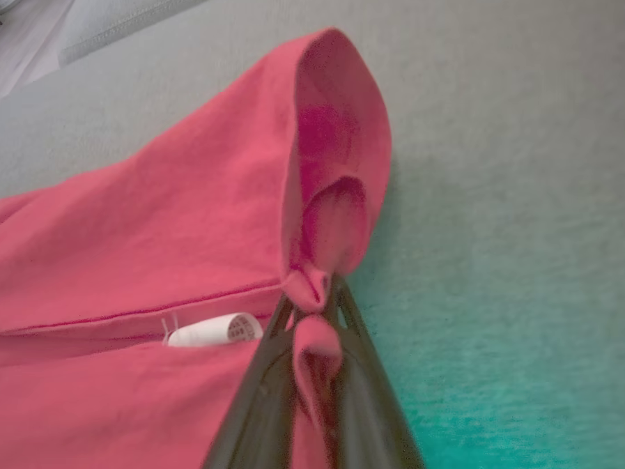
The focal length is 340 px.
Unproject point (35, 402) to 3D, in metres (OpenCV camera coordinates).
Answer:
(-0.108, 0.066, 0.126)

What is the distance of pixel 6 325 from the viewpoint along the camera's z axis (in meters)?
0.145

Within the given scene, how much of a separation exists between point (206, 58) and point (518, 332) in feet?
0.755

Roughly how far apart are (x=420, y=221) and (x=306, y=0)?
0.187 meters

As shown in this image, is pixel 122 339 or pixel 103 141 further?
pixel 103 141

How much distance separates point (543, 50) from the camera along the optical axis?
0.146 metres

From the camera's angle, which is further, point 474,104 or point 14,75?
point 14,75

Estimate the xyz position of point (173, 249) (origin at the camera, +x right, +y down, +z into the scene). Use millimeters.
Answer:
(-55, 6, 136)

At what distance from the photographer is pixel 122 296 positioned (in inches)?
5.28

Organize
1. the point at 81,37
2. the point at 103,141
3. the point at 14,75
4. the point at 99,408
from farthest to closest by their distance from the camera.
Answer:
the point at 14,75
the point at 81,37
the point at 103,141
the point at 99,408

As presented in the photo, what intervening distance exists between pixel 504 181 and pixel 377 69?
0.084m

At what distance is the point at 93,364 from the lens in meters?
0.128

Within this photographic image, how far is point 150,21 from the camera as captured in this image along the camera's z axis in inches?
18.90

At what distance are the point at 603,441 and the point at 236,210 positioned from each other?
12.9 centimetres

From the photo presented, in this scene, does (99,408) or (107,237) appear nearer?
(99,408)

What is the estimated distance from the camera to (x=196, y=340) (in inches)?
4.60

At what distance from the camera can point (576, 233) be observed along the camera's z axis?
106 millimetres

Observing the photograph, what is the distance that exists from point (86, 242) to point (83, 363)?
5.1cm

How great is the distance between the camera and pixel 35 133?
0.834ft

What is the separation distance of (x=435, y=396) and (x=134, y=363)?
10.3cm

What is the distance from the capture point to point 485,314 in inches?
4.07

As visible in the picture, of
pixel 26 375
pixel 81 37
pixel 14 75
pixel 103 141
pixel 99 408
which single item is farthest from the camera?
pixel 14 75

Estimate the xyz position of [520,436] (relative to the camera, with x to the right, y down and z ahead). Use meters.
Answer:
(0.056, 0.054, 0.087)
